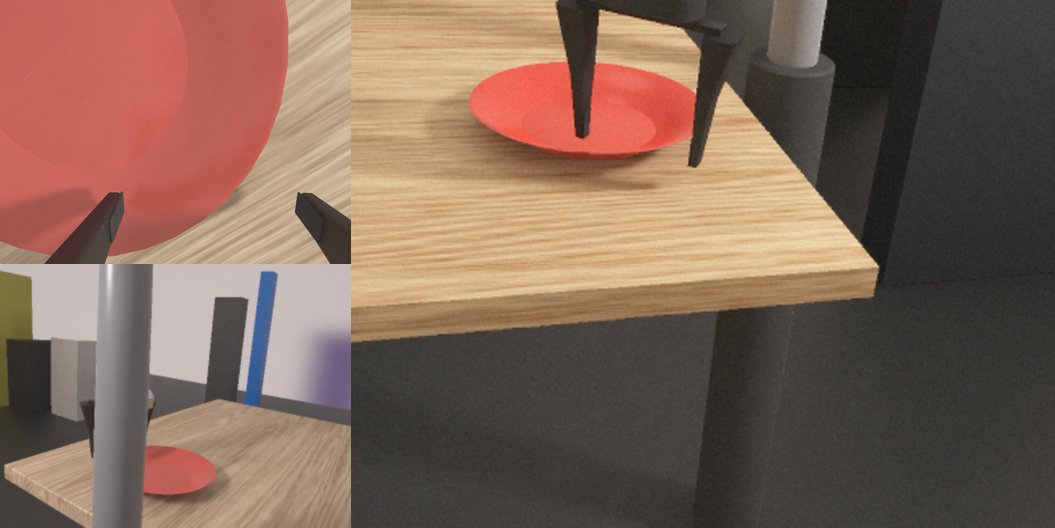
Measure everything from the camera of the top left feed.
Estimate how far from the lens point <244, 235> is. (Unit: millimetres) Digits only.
166
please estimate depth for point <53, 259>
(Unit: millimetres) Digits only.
80
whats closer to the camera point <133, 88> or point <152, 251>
point <133, 88>
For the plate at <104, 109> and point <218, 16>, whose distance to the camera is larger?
plate at <104, 109>
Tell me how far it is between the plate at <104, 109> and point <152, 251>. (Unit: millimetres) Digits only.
100
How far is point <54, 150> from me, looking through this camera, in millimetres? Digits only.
152
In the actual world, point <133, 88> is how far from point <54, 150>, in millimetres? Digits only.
59
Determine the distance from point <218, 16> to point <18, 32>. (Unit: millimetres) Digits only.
102
